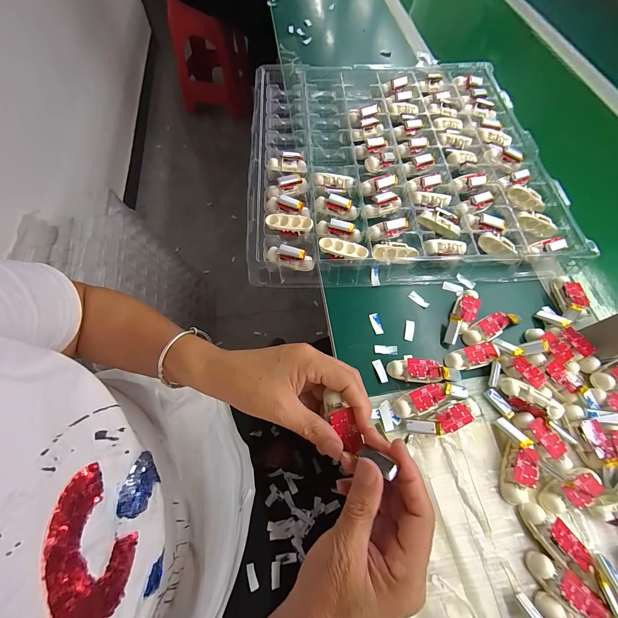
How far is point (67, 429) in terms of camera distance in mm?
208

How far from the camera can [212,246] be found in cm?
126.6

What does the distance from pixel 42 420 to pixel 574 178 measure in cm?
167.7

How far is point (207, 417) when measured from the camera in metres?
0.375

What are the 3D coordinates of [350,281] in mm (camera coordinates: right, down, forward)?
(55, -36, 381)

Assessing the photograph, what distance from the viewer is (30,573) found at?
0.163 metres

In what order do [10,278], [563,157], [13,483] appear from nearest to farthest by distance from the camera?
[13,483]
[10,278]
[563,157]

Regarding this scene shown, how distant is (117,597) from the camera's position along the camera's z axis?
0.197 meters

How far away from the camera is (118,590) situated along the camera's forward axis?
0.199 meters

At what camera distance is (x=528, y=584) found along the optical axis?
0.837ft

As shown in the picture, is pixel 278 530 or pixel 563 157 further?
pixel 563 157

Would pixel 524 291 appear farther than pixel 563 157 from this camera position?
No

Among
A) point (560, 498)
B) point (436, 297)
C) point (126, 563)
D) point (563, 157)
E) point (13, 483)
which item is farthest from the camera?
point (563, 157)

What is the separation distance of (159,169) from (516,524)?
5.771 ft

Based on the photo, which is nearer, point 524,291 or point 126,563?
point 126,563

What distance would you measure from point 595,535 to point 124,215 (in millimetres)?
1091

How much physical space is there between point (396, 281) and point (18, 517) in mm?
395

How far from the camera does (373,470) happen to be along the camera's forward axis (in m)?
0.194

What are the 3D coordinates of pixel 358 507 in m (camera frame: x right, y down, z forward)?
(0.033, 0.131, 0.189)

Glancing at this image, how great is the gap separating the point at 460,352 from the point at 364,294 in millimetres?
133

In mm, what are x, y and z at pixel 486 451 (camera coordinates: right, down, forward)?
(187, 150, 302)

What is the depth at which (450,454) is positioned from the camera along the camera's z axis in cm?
29.8

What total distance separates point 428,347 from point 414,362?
1.67 inches
